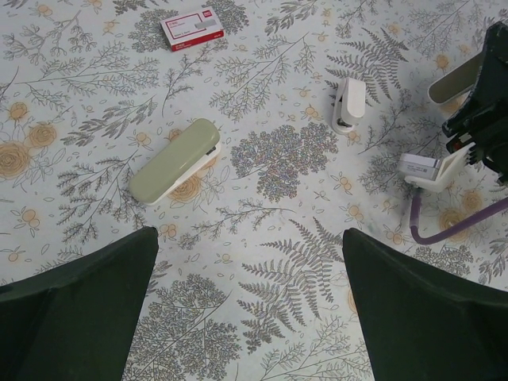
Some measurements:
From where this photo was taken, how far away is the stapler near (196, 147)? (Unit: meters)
0.301 m or so.
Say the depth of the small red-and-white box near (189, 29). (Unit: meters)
Estimated at 0.370 m.
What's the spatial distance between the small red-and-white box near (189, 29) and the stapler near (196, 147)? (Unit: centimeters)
That's roughly 17.0 cm.
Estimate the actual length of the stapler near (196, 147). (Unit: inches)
I make the stapler near (196, 147) about 4.0 in.
